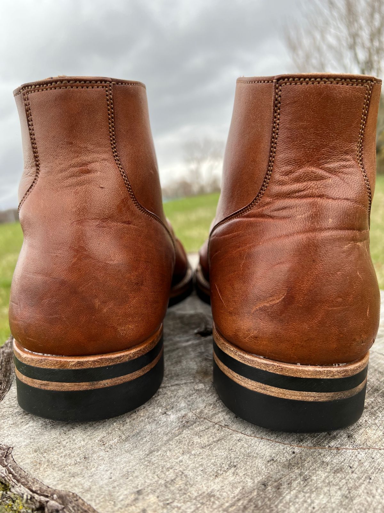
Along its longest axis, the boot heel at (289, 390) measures 71 mm.
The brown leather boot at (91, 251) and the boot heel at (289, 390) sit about 114 mm from each other.
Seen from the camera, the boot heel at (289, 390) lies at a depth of 237 mm.
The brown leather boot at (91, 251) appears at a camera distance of 249 mm.
